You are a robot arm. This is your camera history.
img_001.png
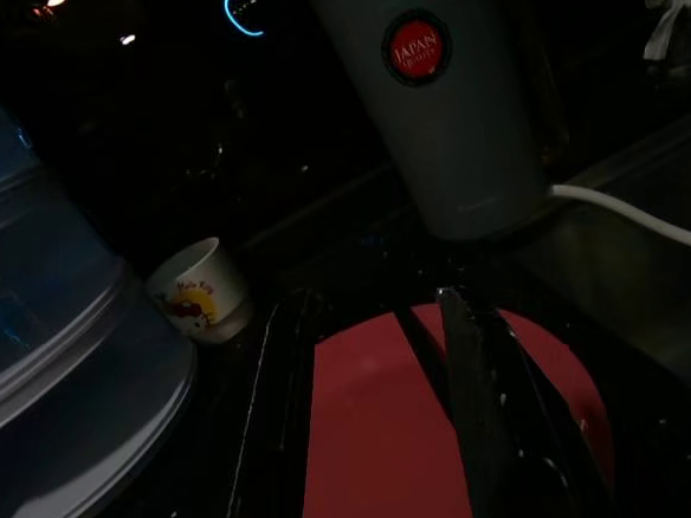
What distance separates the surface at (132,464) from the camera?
The distance from the camera to the surface at (132,464) comes out to 0.32 metres.
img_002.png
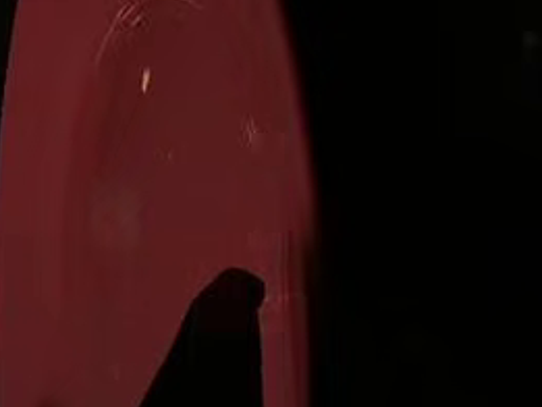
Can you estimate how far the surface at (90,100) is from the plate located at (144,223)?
A straight line from the plate located at (144,223) to the surface at (90,100) would be 0.05 metres long.
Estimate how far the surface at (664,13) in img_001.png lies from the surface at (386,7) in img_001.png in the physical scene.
The straight-line distance between the surface at (386,7) in img_001.png and the surface at (664,13) in img_001.png is 0.29 metres.
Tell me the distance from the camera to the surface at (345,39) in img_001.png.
Seen from the camera, the surface at (345,39) in img_001.png lies at a depth of 0.35 metres.
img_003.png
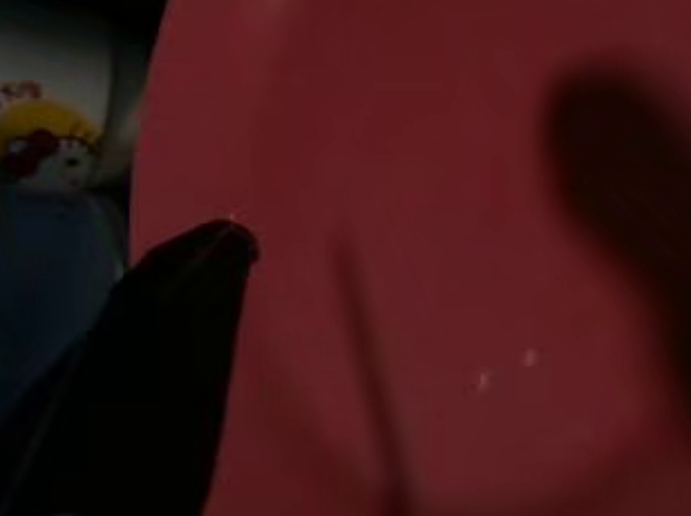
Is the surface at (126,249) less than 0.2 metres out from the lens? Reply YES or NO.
NO.
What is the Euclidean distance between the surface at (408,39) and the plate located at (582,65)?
The vector from the surface at (408,39) to the plate located at (582,65) has a length of 0.06 metres.
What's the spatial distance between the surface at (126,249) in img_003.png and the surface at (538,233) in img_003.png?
A straight line from the surface at (126,249) in img_003.png to the surface at (538,233) in img_003.png would be 0.21 metres long.
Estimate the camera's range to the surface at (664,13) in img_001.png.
From where the picture was taken, the surface at (664,13) in img_001.png is about 0.43 metres away.
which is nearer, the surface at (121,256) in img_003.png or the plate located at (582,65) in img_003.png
When the surface at (121,256) in img_003.png and the plate located at (582,65) in img_003.png are compared by distance to the camera, the closer is the plate located at (582,65) in img_003.png.
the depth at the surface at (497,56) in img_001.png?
The distance from the camera to the surface at (497,56) in img_001.png is 0.33 metres.
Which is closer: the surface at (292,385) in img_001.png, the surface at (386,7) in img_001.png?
Measured from the camera, the closer of the surface at (292,385) in img_001.png and the surface at (386,7) in img_001.png is the surface at (292,385) in img_001.png.
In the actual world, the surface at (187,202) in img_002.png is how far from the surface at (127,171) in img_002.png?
The surface at (187,202) in img_002.png and the surface at (127,171) in img_002.png sit about 0.04 metres from each other.
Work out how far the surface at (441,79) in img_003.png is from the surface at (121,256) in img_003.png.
The surface at (441,79) in img_003.png and the surface at (121,256) in img_003.png sit about 0.19 metres from each other.
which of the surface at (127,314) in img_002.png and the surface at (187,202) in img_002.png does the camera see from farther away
Seen from the camera, of the surface at (127,314) in img_002.png and the surface at (187,202) in img_002.png the further one is the surface at (127,314) in img_002.png.
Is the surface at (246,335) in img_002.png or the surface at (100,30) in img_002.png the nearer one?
Of the two, the surface at (246,335) in img_002.png and the surface at (100,30) in img_002.png, the one nearest the camera is the surface at (246,335) in img_002.png.
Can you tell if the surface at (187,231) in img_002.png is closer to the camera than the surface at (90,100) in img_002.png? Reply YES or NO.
YES.
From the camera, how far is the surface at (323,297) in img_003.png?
The range from the camera to the surface at (323,297) in img_003.png is 0.21 metres.
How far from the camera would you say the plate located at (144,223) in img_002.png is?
The distance from the camera to the plate located at (144,223) in img_002.png is 0.20 metres.
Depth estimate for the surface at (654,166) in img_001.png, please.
The range from the camera to the surface at (654,166) in img_001.png is 0.41 metres.
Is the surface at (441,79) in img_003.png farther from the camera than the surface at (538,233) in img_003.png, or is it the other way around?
Comparing the surface at (538,233) in img_003.png and the surface at (441,79) in img_003.png, the more distant object is the surface at (441,79) in img_003.png.
